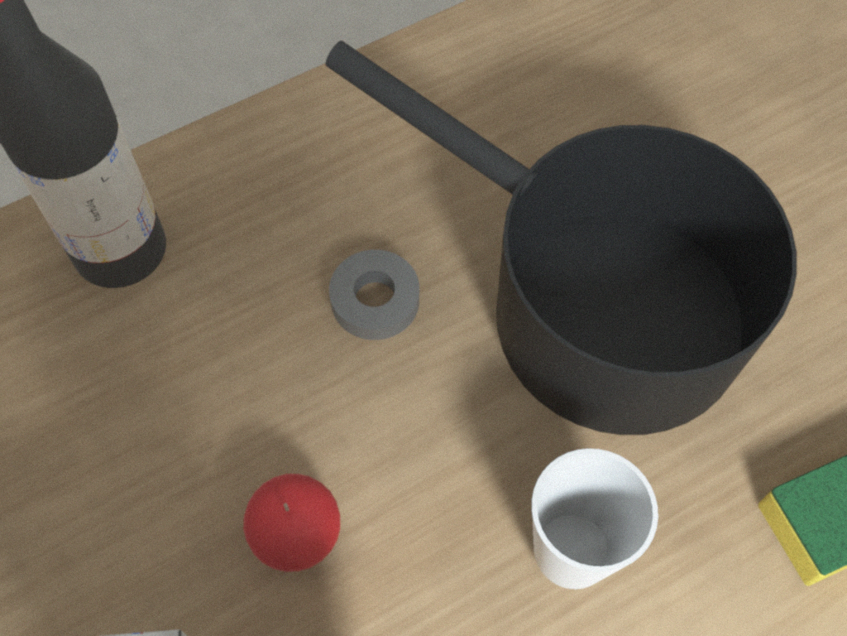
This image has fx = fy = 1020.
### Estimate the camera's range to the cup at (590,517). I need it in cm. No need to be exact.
72

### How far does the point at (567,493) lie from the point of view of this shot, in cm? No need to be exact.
69

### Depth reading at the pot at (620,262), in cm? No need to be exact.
82

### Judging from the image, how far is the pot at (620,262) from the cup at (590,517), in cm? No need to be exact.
21

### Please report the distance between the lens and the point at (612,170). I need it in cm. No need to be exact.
79

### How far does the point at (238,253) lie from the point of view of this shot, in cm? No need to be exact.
83

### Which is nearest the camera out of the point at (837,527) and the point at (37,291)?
point at (837,527)

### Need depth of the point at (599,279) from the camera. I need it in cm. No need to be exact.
81

